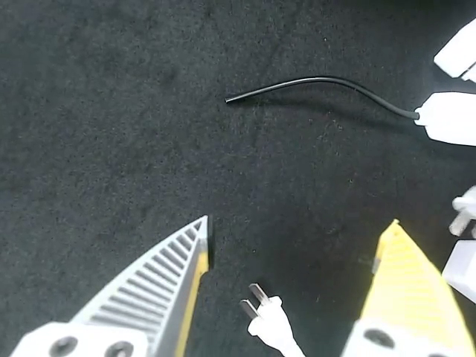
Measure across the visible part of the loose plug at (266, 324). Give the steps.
True span ≈ 2.4 cm
Endpoints: (248, 332), (286, 316)
Span in the image = √((286 - 248)² + (332 - 316)²) = 41 px
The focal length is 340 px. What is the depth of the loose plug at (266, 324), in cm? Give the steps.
Distance from the camera = focal length × true span / span in the image = 340 × 2.4 / 41 = 19.9 cm
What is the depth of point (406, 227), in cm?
21.4
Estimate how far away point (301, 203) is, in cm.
20.9
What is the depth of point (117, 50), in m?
0.215
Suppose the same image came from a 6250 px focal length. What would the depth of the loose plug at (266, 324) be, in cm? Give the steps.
Distance from the camera = focal length × true span / span in the image = 6250 × 2.4 / 41 = 365.9 cm
